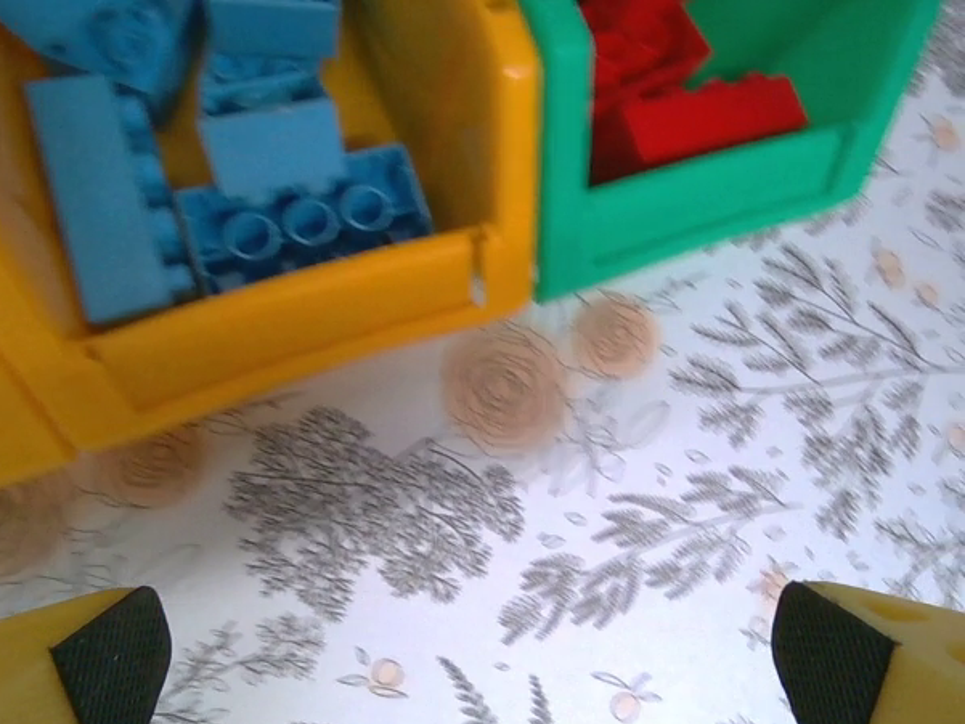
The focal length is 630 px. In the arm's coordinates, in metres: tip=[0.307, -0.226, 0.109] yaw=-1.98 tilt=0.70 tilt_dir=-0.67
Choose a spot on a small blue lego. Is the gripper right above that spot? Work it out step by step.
Small blue lego: at (246, 28)
Spot straight below the gripper: (399, 573)
Offset right in the image ≈ -0.047 m
Offset up in the image ≈ 0.144 m
Image right, in the arm's axes = (cos(yaw), sin(yaw)) = (cos(-1.98), sin(-1.98)) = (-0.398, -0.917)
Image up, in the arm's axes = (-sin(yaw), cos(yaw)) = (0.917, -0.398)
Move = offset right · image right + offset up · image up = -0.047 · (-0.398, -0.917) + 0.144 · (0.917, -0.398) = (0.151, -0.014) m
New position = tip + move = (0.307, -0.226) + (0.151, -0.014) = (0.458, -0.240) m
Length of the move = √(0.151² + (-0.014)²) = 0.152 m
Lined up (within 0.02 m)? 0.152 ≥ 0.02, so no
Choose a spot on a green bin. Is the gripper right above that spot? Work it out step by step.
Green bin: at (848, 52)
Spot straight below the gripper: (399, 573)
Offset right in the image ≈ 0.126 m
Offset up in the image ≈ 0.150 m
Image right, in the arm's axes = (cos(yaw), sin(yaw)) = (cos(-1.98), sin(-1.98)) = (-0.398, -0.917)
Image up, in the arm's axes = (-sin(yaw), cos(yaw)) = (0.917, -0.398)
Move = offset right · image right + offset up · image up = 0.126 · (-0.398, -0.917) + 0.150 · (0.917, -0.398) = (0.087, -0.175) m
New position = tip + move = (0.307, -0.226) + (0.087, -0.175) = (0.394, -0.401) m
Length of the move = √(0.087² + (-0.175)²) = 0.195 m
Lined up (within 0.02 m)? 0.195 ≥ 0.02, so no
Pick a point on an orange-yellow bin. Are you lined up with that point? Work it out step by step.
Orange-yellow bin: at (439, 76)
Spot straight below the gripper: (399, 573)
Offset right in the image ≈ 0.002 m
Offset up in the image ≈ 0.128 m
Image right, in the arm's axes = (cos(yaw), sin(yaw)) = (cos(-1.98), sin(-1.98)) = (-0.398, -0.917)
Image up, in the arm's axes = (-sin(yaw), cos(yaw)) = (0.917, -0.398)
Move = offset right · image right + offset up · image up = 0.002 · (-0.398, -0.917) + 0.128 · (0.917, -0.398) = (0.117, -0.053) m
New position = tip + move = (0.307, -0.226) + (0.117, -0.053) = (0.424, -0.279) m
Length of the move = √(0.117² + (-0.053)²) = 0.128 m
Lined up (within 0.02 m)? 0.128 ≥ 0.02, so no
